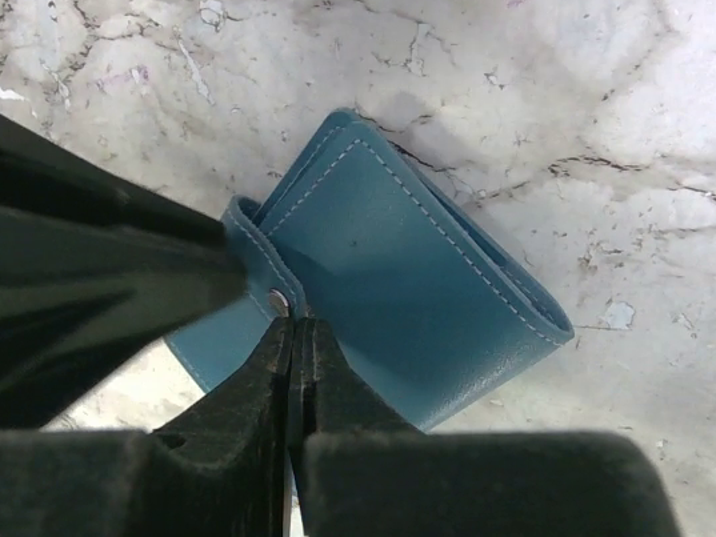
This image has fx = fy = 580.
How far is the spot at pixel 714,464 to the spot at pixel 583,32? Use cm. Roughly 11.0 cm in a straight line.
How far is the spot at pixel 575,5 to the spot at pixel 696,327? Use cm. Roughly 7.7 cm in a straight line.
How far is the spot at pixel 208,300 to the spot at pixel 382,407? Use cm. Roughly 7.0 cm in a straight line.
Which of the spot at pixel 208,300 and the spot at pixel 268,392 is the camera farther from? The spot at pixel 208,300 is more distant.
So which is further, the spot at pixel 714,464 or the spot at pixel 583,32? The spot at pixel 714,464 lies farther out.
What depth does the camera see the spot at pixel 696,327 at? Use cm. Approximately 13.6 cm.
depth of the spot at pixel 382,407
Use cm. Approximately 8.9 cm.
